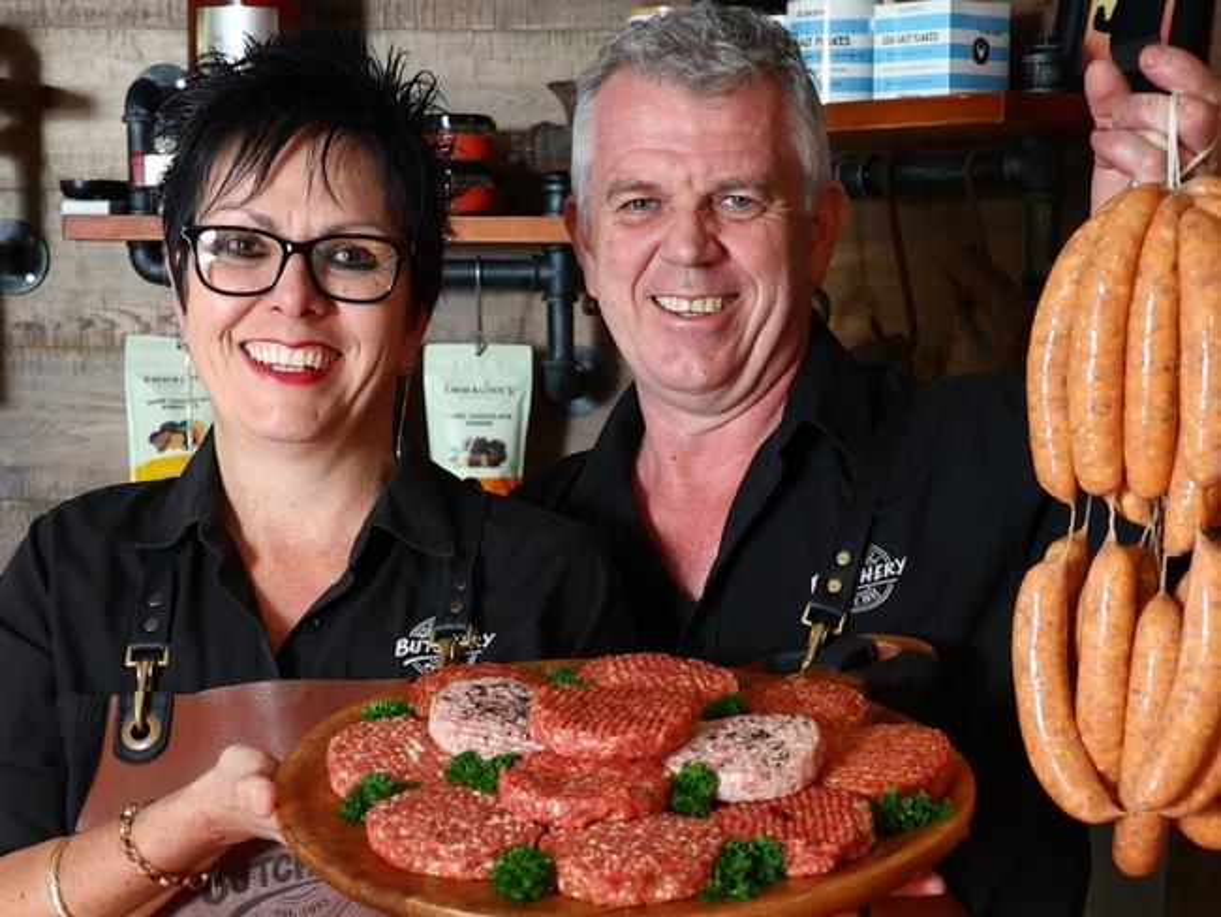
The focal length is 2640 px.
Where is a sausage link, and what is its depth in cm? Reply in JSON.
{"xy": [1107, 342], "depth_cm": 134.8}
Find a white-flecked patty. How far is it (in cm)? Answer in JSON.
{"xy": [754, 754], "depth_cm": 149.7}
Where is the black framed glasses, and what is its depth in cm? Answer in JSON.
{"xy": [273, 252], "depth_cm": 172.2}
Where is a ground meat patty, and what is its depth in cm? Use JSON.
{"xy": [635, 859], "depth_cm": 139.4}
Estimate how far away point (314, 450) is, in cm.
177.1
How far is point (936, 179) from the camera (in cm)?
245.3
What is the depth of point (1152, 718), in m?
1.399
